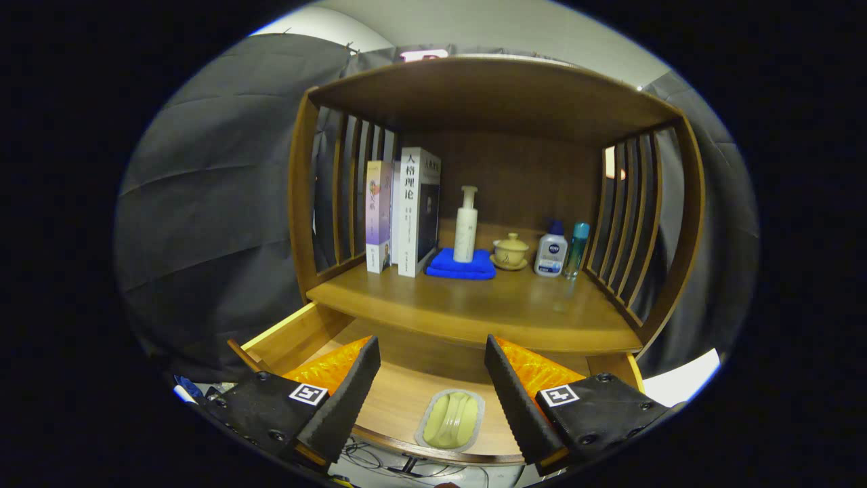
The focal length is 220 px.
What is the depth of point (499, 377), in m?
0.10
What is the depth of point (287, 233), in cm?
73.0
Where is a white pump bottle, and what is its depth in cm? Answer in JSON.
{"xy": [468, 214], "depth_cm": 44.7}
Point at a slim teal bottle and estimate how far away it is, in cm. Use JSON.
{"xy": [582, 229], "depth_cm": 39.1}
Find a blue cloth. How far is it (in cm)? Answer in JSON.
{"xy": [477, 270], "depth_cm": 41.6}
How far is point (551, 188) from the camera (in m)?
0.47
